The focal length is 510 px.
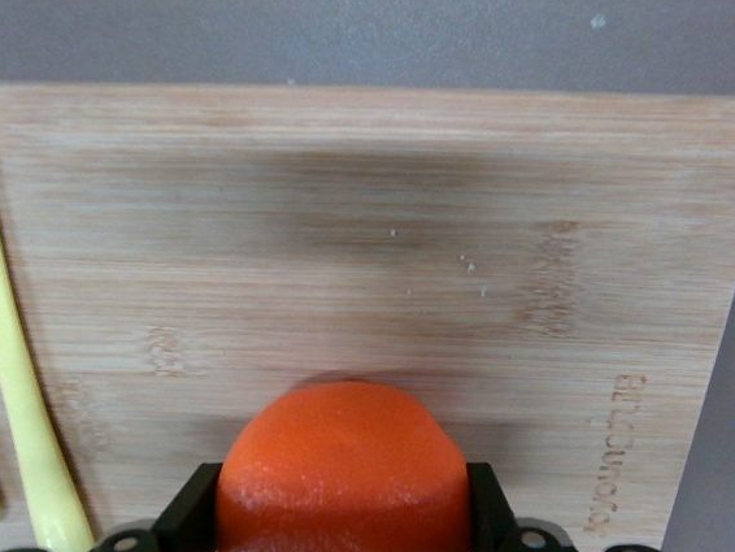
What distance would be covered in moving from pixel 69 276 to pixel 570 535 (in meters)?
0.197

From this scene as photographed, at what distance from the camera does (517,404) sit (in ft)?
0.542

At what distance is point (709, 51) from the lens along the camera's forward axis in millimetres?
136

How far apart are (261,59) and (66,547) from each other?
0.193 meters

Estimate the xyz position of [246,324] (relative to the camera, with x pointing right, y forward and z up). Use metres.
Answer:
(-0.039, 0.160, -0.015)

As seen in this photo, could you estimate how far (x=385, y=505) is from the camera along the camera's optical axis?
4.68 inches

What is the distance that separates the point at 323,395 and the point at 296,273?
0.123ft

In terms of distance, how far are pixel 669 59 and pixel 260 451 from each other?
15.3cm

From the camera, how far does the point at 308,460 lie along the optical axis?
0.124 meters

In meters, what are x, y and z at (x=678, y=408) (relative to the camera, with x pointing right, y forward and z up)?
(0.104, 0.163, -0.044)

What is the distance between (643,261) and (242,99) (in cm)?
12.5

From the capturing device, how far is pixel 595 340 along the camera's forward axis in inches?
6.15

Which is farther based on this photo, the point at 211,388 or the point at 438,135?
the point at 211,388

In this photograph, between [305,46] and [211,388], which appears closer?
[305,46]

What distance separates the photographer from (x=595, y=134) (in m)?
0.137

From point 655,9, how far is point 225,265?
139 mm

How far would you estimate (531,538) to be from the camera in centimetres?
10.7

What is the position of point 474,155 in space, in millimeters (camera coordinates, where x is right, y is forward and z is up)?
(30, 140, 34)

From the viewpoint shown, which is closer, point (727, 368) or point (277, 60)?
point (277, 60)

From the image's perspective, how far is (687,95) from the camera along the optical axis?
14.0 centimetres

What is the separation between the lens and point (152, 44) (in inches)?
5.64
